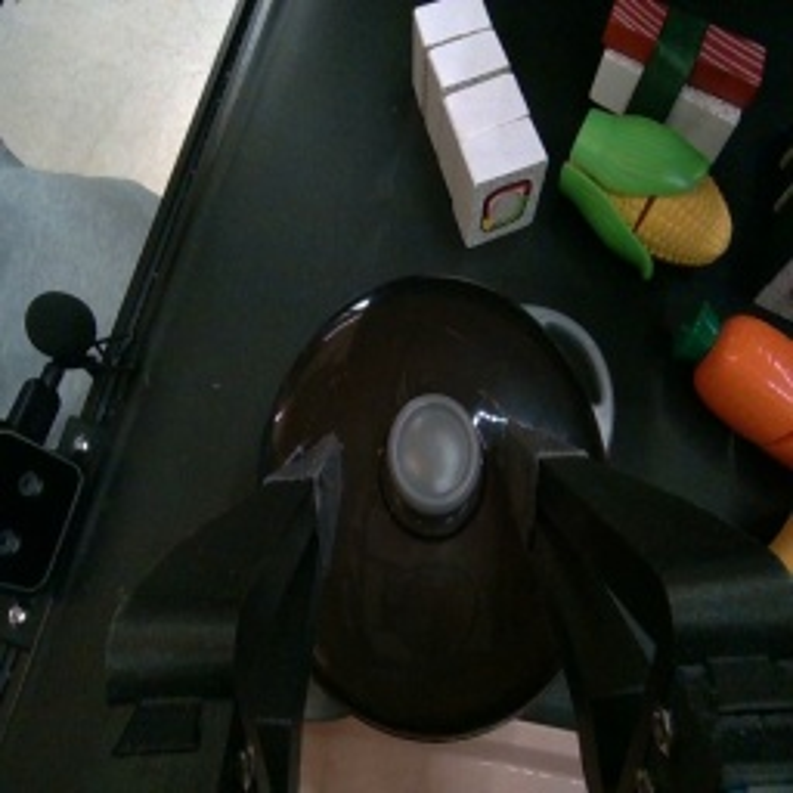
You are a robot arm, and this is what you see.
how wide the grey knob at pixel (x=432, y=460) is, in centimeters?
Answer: 3.2
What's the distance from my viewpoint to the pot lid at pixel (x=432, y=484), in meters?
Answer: 0.160
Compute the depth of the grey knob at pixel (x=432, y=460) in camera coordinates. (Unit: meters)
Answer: 0.162
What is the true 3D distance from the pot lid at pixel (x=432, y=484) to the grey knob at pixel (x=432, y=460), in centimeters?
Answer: 0.6
